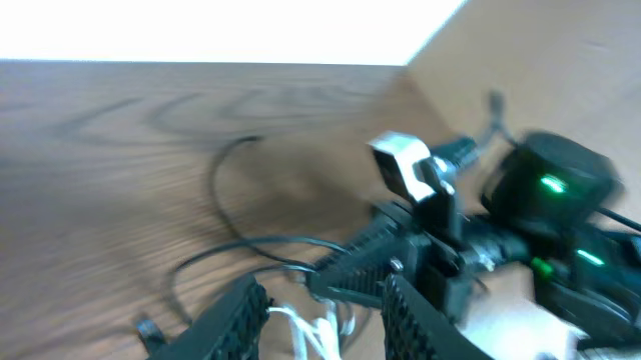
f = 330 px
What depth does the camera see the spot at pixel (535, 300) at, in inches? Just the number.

10.2

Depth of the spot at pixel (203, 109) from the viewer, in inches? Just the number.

18.0

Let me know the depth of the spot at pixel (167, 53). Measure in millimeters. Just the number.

456

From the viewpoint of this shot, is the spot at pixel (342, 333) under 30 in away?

Yes

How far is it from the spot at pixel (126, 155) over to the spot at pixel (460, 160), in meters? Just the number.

0.338

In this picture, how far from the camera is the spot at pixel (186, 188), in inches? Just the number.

14.8

